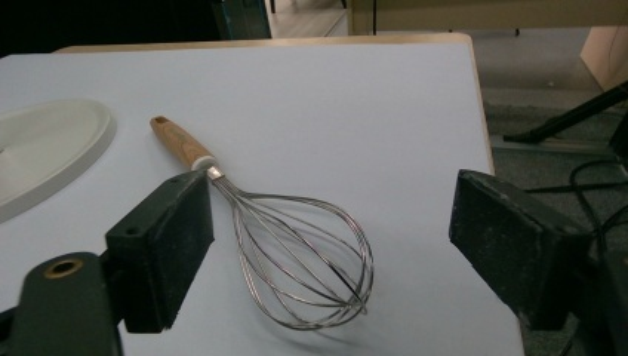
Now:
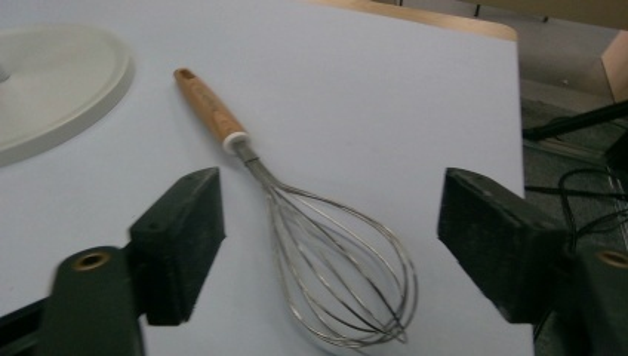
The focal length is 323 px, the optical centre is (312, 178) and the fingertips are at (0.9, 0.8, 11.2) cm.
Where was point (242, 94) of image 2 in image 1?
[213, 128]
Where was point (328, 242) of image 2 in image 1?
[292, 237]
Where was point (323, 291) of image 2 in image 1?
[287, 280]
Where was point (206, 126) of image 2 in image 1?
[178, 159]
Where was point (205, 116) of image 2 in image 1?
[176, 150]
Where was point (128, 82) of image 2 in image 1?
[110, 136]
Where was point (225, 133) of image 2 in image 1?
[192, 159]
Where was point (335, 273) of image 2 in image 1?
[298, 263]
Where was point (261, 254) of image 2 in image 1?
[231, 262]
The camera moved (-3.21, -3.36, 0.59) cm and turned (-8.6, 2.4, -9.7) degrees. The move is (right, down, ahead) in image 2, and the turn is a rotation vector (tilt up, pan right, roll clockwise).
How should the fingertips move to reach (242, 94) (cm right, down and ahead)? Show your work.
In image 1: (213, 128)
Lens distortion: small
With the camera's turn undone = (213, 128) rotated by (8.6, -2.4, 9.7) degrees = (208, 58)
Shift in y = 58 - 94 = -36 px
Pixels from centre = 58 - 178 = -120 px
Depth = (focal length * move down - pixels from centre * move ahead) / shift = (323 * (-3.36) - (-120) * 0.59) / (-36) = (-1085.28 - (-70.8)) / (-36) = -1014.48 / (-36) = 28.2 cm
Right of the camera ≈ -6.2 cm
Down from the camera ≈ -7.5 cm
Offset = (right, down, depth) - fingertips = (-6.2, -7.5, 28.2) - (0.9, 0.8, 11.2) = (-7.1, -8.3, 17.0) cm
Is that point where the fingertips would close? no
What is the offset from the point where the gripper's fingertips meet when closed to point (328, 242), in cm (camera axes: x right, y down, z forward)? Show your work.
In image 1: (292, 237)
Lens distortion: small
With the camera's turn undone = (292, 237) rotated by (8.6, -2.4, 9.7) degrees = (273, 183)
Shift in y = 183 - 242 = -59 px
Pixels from centre = 183 - 178 = 5 px
Depth = (focal length * move down - pixels from centre * move ahead) / shift = (323 * (-3.36) - 5 * 0.59) / (-59) = (-1085.28 - 2.95) / (-59) = -1088.23 / (-59) = 18.4 cm
Right of the camera = (x - centre x) * depth / focal length = (328 - 312) * 18.4 / 323 = 0.9 cm
Down from the camera = (y - centre y) * depth / focal length = (242 - 178) * 18.4 / 323 = 3.6 cm
Offset = (right, down, depth) - fingertips = (0.9, 3.6, 18.4) - (0.9, 0.8, 11.2) = (0.0, 2.8, 7.2) cm
Is that point where the fingertips would close? no
